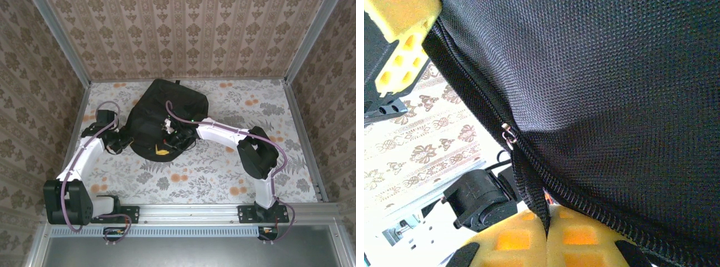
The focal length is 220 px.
<question>Which is at less depth: pixel (492,194) or pixel (391,27)?
A: pixel (391,27) B: pixel (492,194)</question>
<answer>A</answer>
<question>dist pixel (492,194) to pixel (403,158)?
A: 20.3 cm B: 75.0 cm C: 39.0 cm</question>
<answer>C</answer>
<question>Tell me the distance from the camera to pixel (378,124).
A: 102.8 cm B: 48.3 cm C: 22.7 cm D: 10.7 cm</question>
<answer>B</answer>
